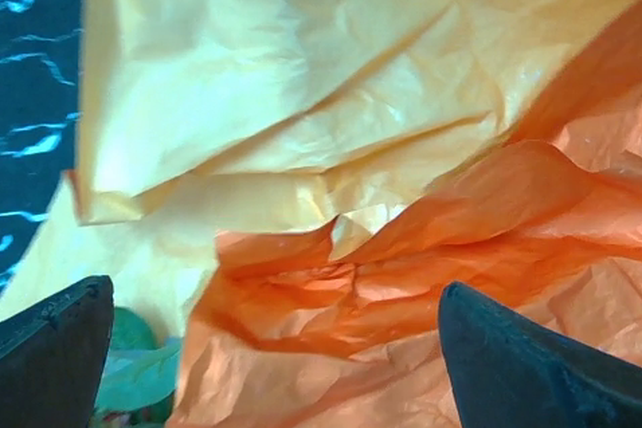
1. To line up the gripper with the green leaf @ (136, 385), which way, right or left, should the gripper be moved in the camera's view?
left
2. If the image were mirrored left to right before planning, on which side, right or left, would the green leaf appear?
right
